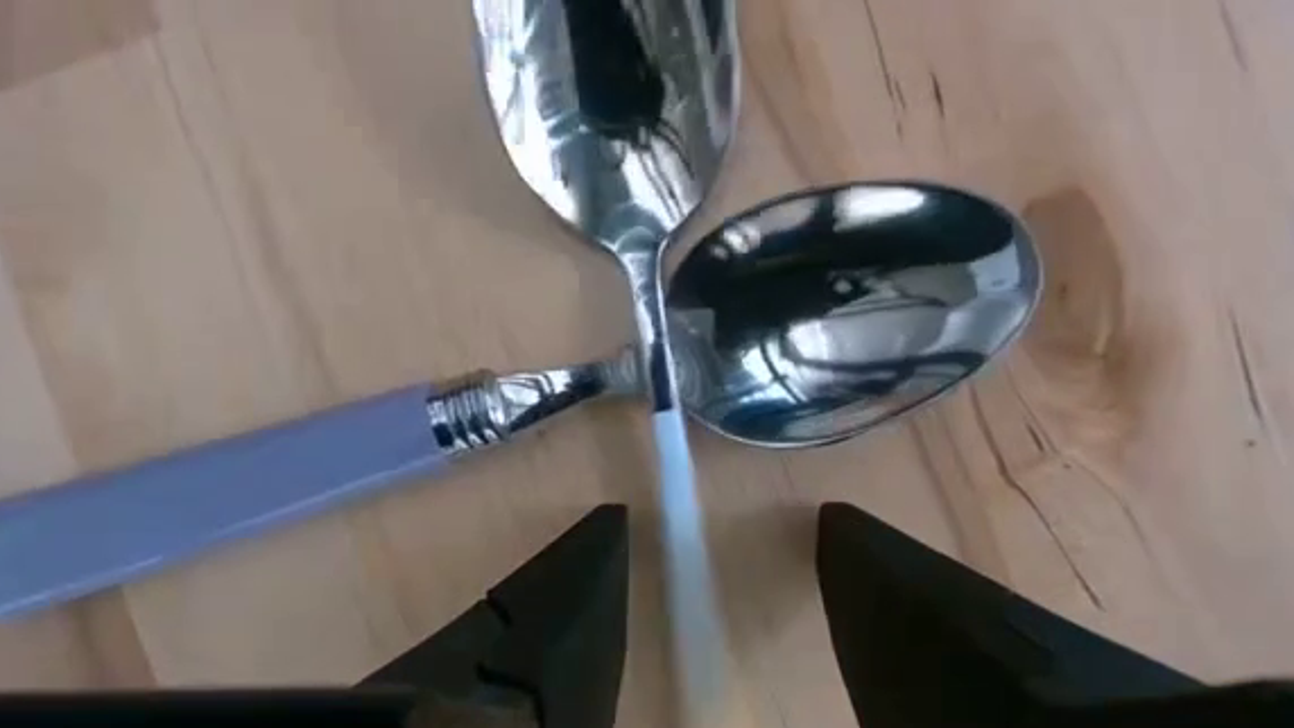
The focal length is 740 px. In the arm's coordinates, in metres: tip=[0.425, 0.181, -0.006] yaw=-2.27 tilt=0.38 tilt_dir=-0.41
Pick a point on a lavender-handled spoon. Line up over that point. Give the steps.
Lavender-handled spoon: at (202, 509)
Spot straight below the gripper: (736, 532)
Error right in the picture ≈ -0.080 m
Error up in the picture ≈ 0.003 m
Picture right, in the arm's axes = (cos(yaw), sin(yaw)) = (cos(-2.27), sin(-2.27)) = (-0.644, -0.765)
Picture up, in the arm's axes = (-sin(yaw), cos(yaw)) = (0.765, -0.644)
Move = error right * picture right + error up * picture up = -0.080 * (-0.644, -0.765) + 0.003 * (0.765, -0.644) = (0.054, 0.059) m
New position = tip + move = (0.425, 0.181) + (0.054, 0.059) = (0.479, 0.240) m
Length of the move = sqrt(0.054^2 + 0.059^2) = 0.080 m
Lined up to begin with (within 0.02 m)? 0.080 >= 0.02, so no
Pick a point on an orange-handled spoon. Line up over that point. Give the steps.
Orange-handled spoon: at (609, 102)
Spot straight below the gripper: (736, 532)
Error right in the picture ≈ -0.017 m
Error up in the picture ≈ 0.061 m
Picture right, in the arm's axes = (cos(yaw), sin(yaw)) = (cos(-2.27), sin(-2.27)) = (-0.644, -0.765)
Picture up, in the arm's axes = (-sin(yaw), cos(yaw)) = (0.765, -0.644)
Move = error right * picture right + error up * picture up = -0.017 * (-0.644, -0.765) + 0.061 * (0.765, -0.644) = (0.058, -0.026) m
New position = tip + move = (0.425, 0.181) + (0.058, -0.026) = (0.483, 0.155) m
Length of the move = sqrt(0.058^2 + (-0.026)^2) = 0.064 m
Lined up to begin with (within 0.02 m)? 0.064 >= 0.02, so no
